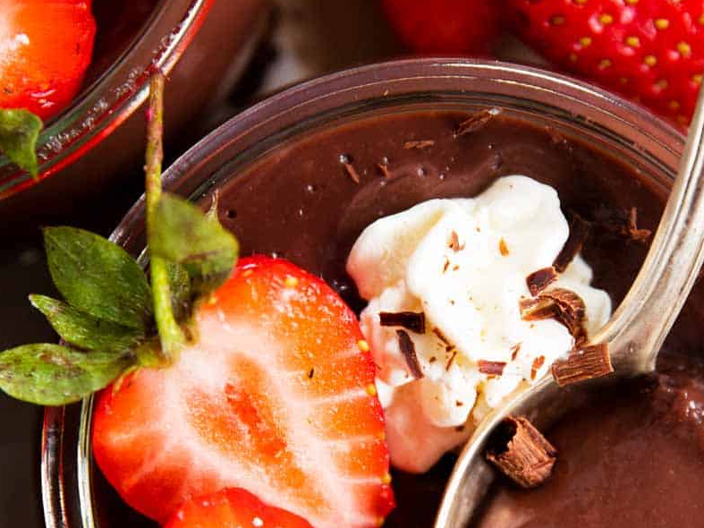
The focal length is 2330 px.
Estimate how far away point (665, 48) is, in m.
0.26
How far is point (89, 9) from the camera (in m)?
0.24
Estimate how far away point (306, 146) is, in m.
0.24
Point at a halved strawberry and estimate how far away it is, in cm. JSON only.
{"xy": [257, 407], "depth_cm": 23.6}
